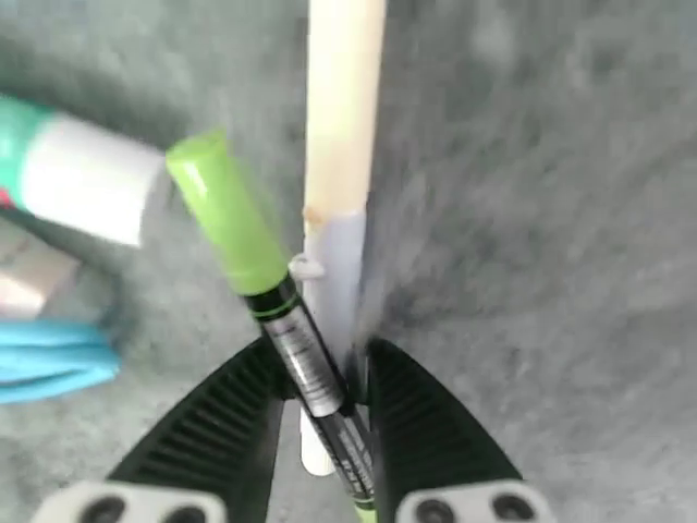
Of the cream pen @ (343, 109) and the surface at (513, 279), the more distant from the viewpoint is the surface at (513, 279).
Seen from the camera, the surface at (313, 344) lies at a depth of 3.9 inches.
In camera coordinates, the surface at (466, 107) has a depth of 3.9 inches.
The surface at (321, 239) appears at a camera distance of 3.8 inches.
From the viewpoint of this photo, the surface at (353, 198) is 3.6 inches away.
From the viewpoint of this photo, the surface at (127, 102) is 4.0 inches away.
Straight-line distance, the surface at (513, 279) to the cream pen @ (343, 109): 2.4 inches.
